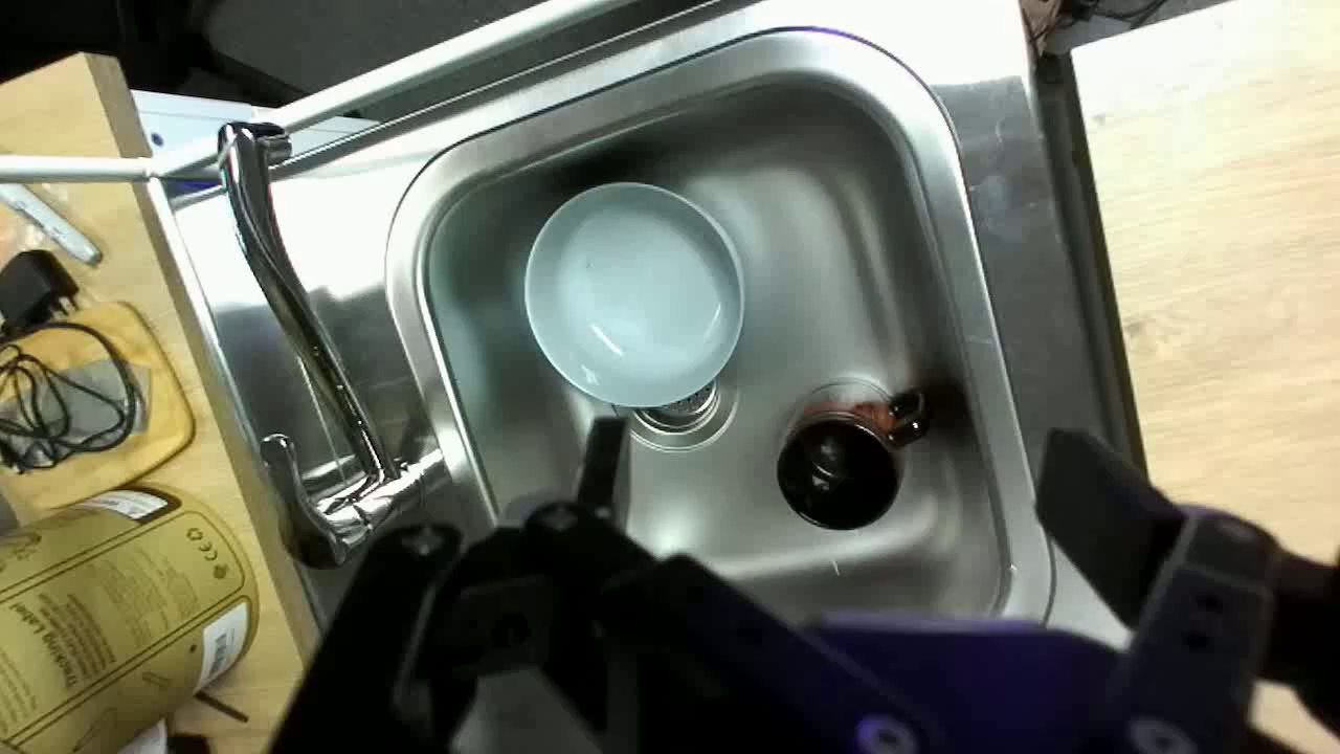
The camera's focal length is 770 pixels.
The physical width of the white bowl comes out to 0.18 m.
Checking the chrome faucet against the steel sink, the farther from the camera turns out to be the steel sink.
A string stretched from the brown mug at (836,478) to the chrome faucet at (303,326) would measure 0.38 m.
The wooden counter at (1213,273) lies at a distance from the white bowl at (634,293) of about 0.41 m.
